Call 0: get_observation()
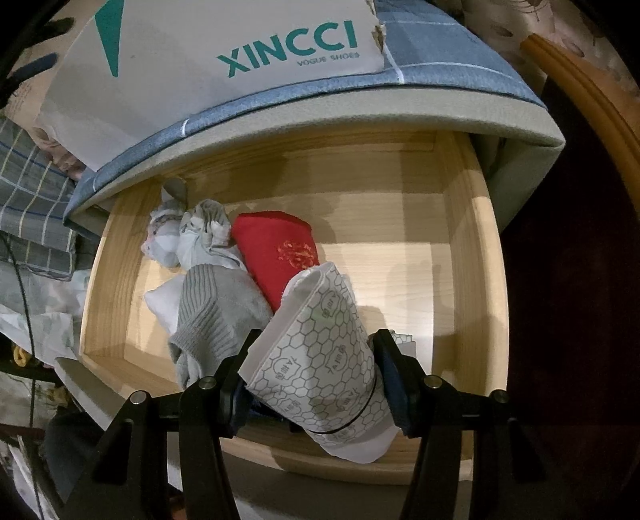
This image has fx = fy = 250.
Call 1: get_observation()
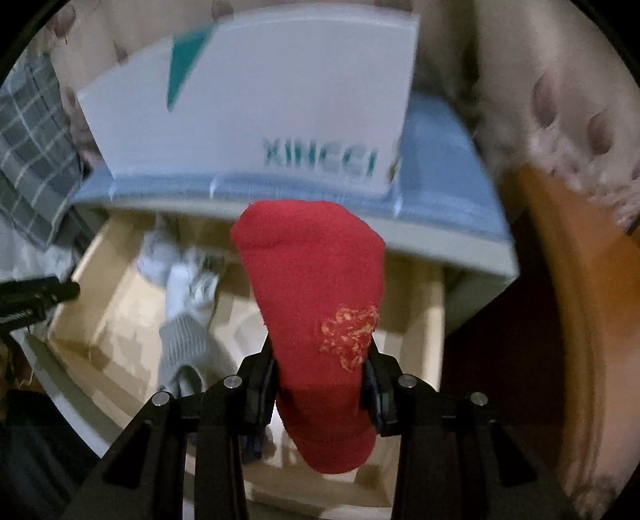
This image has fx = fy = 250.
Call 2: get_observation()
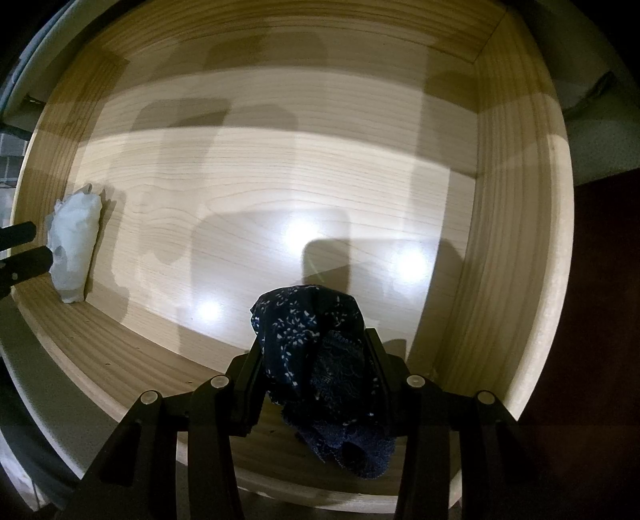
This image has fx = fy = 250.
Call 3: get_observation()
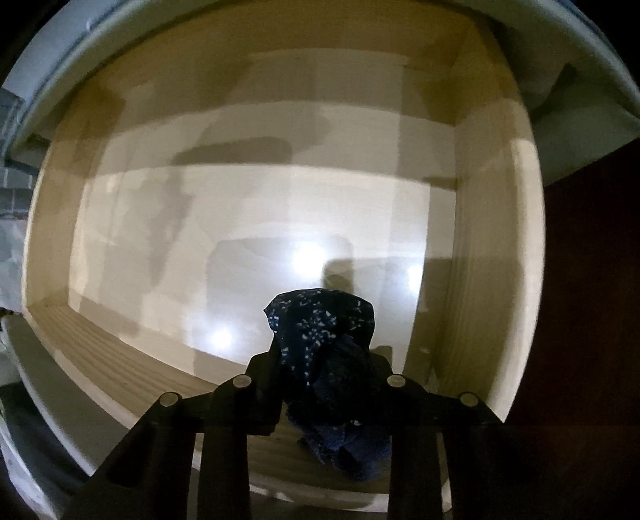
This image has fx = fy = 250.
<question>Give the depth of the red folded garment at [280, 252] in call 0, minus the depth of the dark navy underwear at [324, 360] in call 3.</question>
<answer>8.7 centimetres</answer>
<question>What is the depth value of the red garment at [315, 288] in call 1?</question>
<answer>8.7 centimetres</answer>
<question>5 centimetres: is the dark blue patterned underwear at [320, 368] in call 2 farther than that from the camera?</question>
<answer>yes</answer>
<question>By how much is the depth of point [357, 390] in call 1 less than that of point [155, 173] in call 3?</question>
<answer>8.0 centimetres</answer>
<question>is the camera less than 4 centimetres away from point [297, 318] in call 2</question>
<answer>no</answer>
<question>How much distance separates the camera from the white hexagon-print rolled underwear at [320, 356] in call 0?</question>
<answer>8.3 centimetres</answer>
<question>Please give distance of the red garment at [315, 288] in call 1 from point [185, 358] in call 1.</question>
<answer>14.7 centimetres</answer>
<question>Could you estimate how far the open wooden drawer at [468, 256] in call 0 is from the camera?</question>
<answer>14.9 centimetres</answer>
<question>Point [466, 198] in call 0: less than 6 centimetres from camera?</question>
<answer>no</answer>
